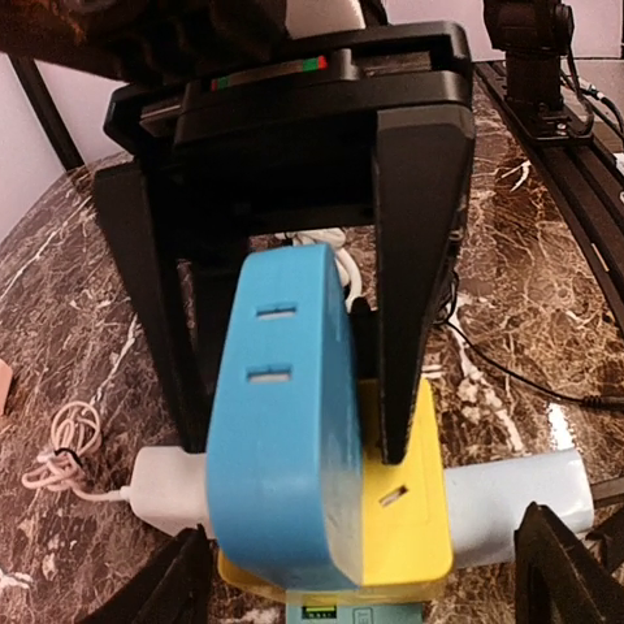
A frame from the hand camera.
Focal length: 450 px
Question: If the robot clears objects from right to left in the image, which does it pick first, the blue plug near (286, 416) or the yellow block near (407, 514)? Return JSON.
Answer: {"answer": "the yellow block"}

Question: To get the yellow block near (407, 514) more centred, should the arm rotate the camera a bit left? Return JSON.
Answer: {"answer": "no"}

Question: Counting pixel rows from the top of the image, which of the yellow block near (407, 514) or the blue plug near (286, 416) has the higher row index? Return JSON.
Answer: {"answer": "the yellow block"}

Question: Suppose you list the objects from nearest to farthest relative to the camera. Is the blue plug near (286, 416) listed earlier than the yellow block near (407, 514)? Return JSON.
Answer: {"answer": "yes"}

